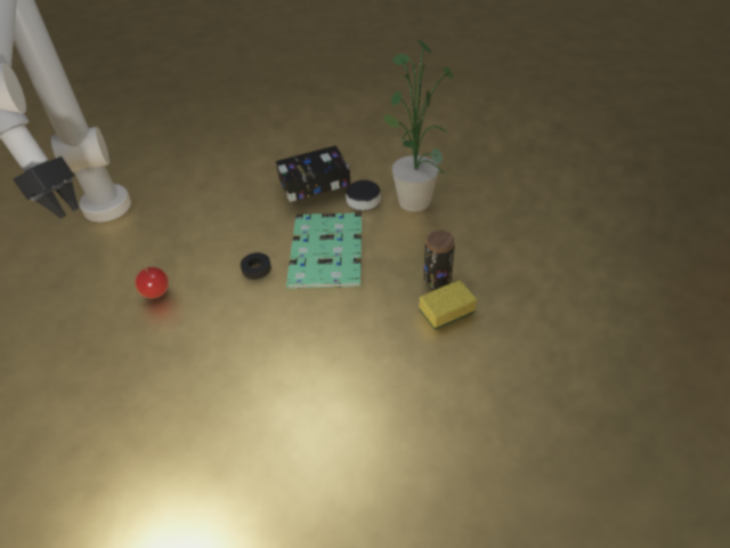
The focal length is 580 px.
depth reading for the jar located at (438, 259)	1.17 m
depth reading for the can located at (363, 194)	1.42 m
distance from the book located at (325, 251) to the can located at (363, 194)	0.19 m
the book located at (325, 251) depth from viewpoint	1.32 m
